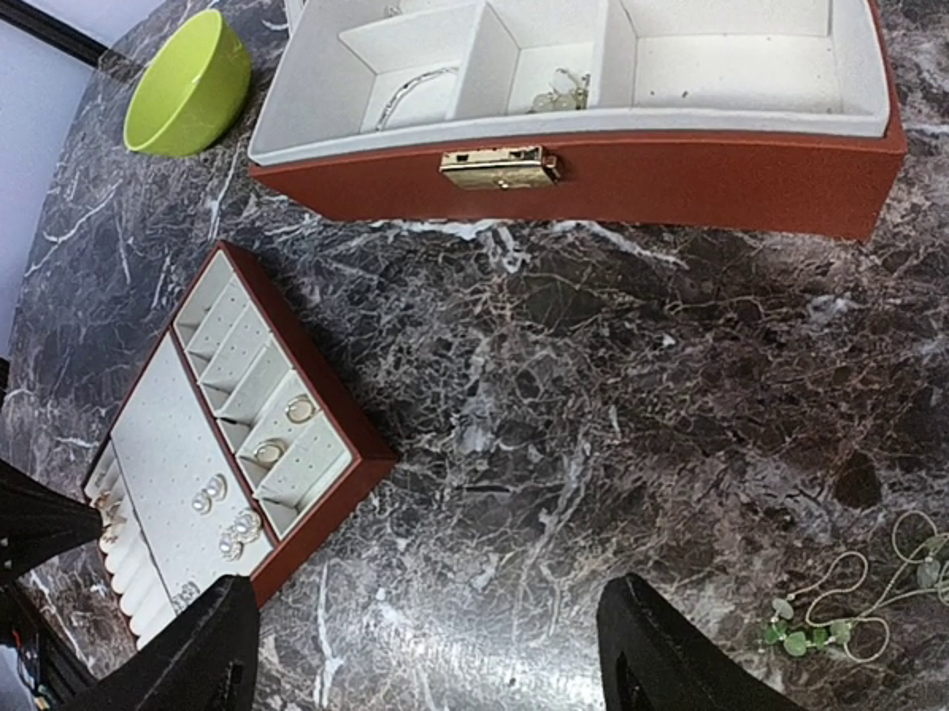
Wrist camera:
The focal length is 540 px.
Operator: How would the gripper need to translate, in its own coordinates, for its tips to touch the lime-green bowl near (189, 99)? A rough figure will do. Answer in a sentence.
Robot: Your fingertips get to the lime-green bowl if you move the hand 15 centimetres left, 9 centimetres up and 26 centimetres forward.
